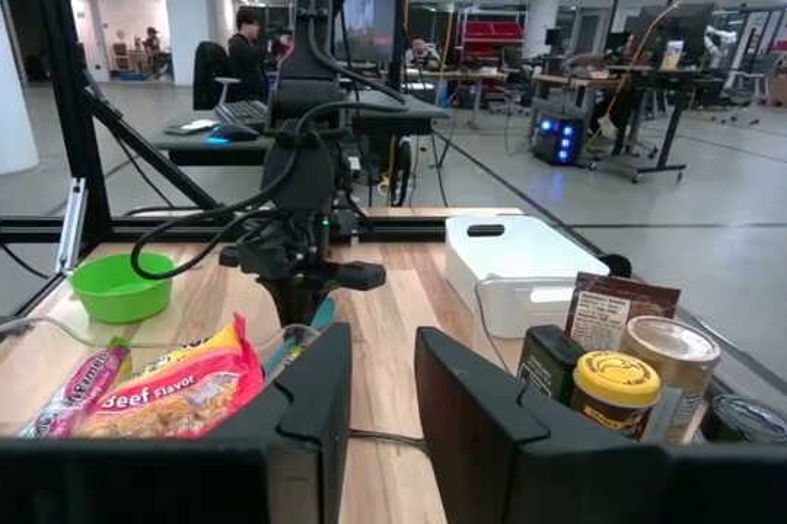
What advance is still needed to bring the fingertips level with the ramen packet at (x=174, y=399)?
=> About 12.8 centimetres.
left/right distance from the fingertips to the ramen packet at (x=174, y=399)
=> Close to 10.6 centimetres left.
